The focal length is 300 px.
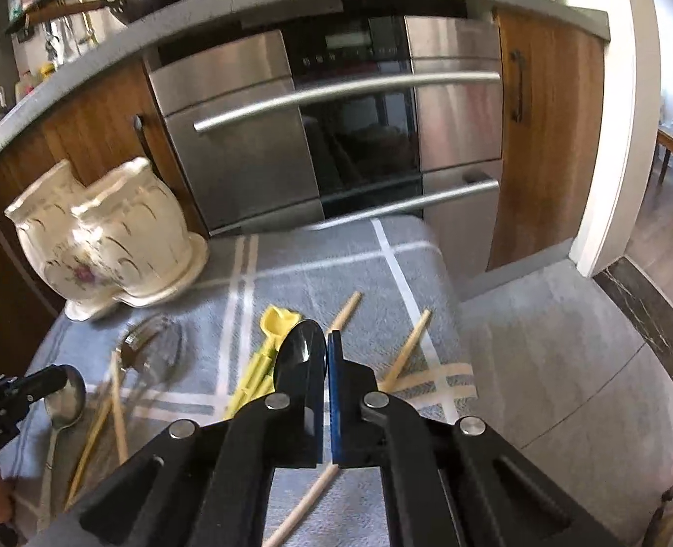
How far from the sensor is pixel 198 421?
16.1 cm

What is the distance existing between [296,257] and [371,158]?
0.996 ft

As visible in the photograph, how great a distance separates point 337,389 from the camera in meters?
0.088

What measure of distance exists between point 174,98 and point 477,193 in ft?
1.780

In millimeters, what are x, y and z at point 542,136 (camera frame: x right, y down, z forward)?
(475, -308, 523)

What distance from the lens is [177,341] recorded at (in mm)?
213

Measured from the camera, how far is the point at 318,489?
0.124 m

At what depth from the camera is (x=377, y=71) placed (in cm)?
39.4

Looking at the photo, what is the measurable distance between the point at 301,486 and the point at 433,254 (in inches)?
7.67

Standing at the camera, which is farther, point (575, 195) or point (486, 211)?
point (575, 195)

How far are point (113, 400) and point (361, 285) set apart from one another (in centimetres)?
21.3

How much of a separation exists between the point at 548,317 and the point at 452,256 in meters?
0.389

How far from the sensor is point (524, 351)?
67.0 centimetres

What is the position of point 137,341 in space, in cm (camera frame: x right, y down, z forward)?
(-16.3, 5.7, 20.7)

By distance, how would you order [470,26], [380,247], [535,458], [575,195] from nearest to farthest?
[380,247]
[470,26]
[535,458]
[575,195]

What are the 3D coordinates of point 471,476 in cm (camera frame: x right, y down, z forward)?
(3.1, 4.6, 5.2)

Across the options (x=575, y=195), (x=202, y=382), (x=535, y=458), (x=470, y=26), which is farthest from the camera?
(x=575, y=195)

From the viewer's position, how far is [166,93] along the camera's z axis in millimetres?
333

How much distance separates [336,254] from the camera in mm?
258

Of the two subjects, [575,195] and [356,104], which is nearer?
[356,104]

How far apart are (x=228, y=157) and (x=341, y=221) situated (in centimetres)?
21.0

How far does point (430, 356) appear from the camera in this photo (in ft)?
0.564

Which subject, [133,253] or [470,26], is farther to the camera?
[470,26]
